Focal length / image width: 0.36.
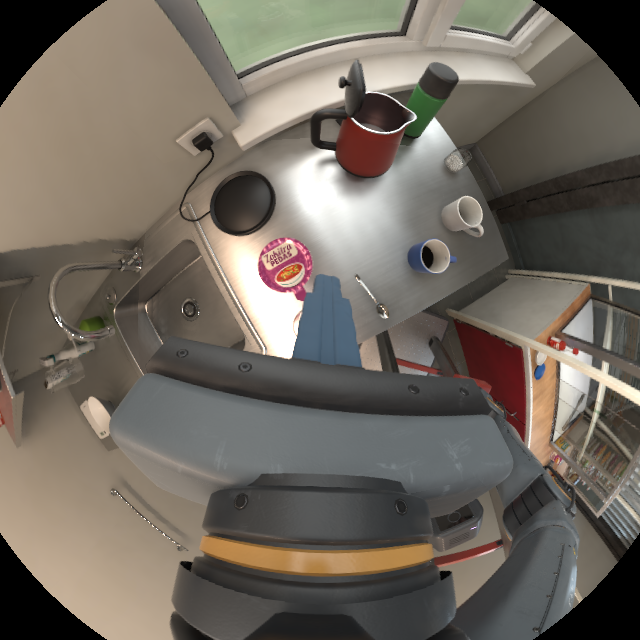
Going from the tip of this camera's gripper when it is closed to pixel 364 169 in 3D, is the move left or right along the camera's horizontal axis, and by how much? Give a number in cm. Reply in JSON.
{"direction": "right", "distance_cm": 10.1}

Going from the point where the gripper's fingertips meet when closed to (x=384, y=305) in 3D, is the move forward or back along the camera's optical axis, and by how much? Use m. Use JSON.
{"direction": "forward", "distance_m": 0.369}

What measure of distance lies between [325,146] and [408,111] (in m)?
0.221

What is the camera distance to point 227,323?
78.2 centimetres

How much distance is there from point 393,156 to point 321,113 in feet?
0.657

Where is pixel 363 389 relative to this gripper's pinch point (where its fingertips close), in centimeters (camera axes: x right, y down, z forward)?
(0.9, 5.2, -13.4)

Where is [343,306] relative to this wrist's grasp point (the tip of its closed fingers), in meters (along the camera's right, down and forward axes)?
(0.010, 0.020, -0.058)

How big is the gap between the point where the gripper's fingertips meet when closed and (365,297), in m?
0.391

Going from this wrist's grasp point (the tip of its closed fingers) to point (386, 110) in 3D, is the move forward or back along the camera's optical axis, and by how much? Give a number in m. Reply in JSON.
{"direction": "forward", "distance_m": 0.144}

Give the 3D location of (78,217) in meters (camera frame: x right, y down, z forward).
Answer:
(-0.548, -0.233, 0.279)

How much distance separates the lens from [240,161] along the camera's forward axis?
0.511 m

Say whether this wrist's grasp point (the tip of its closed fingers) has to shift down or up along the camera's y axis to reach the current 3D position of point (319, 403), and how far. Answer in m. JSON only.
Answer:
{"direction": "down", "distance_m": 0.053}

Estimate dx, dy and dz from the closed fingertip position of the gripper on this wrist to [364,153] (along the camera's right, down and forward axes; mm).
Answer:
(90, -326, 193)

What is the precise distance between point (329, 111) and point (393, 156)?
0.191m

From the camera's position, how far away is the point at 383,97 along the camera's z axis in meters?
0.306

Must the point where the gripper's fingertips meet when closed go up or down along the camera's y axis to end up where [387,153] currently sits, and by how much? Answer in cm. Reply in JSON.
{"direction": "up", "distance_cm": 33.0}

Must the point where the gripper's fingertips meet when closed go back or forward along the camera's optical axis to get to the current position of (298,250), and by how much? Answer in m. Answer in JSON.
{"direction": "forward", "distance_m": 0.243}

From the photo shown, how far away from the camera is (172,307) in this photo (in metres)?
0.777

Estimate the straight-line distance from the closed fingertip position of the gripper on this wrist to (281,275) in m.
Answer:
0.275

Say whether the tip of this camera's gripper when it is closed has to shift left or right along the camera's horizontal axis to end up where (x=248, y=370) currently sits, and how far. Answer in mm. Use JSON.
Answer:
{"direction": "left", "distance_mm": 28}
